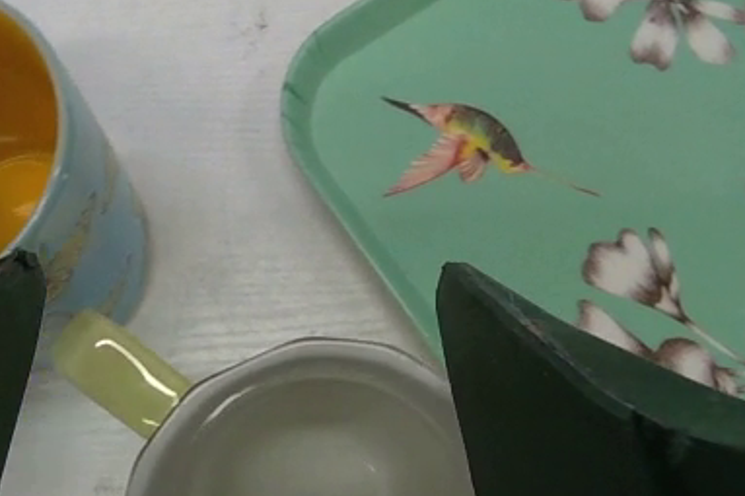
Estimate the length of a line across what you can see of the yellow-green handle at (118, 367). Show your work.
True size ≈ 1.6 cm
Edge pixels: (93, 400), (139, 342)
Apparent size = √((139 - 93)² + (400 - 342)²) = 74 px
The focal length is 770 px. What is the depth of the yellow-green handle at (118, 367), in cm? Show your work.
Distance = focal length × true size / apparent size = 770 × 1.6 / 74 = 16.6 cm
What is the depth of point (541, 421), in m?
0.09
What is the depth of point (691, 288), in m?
0.26
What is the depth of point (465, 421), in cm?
13.0
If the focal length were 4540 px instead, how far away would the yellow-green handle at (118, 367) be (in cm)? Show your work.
Distance = focal length × true size / apparent size = 4540 × 1.6 / 74 = 98.2 cm
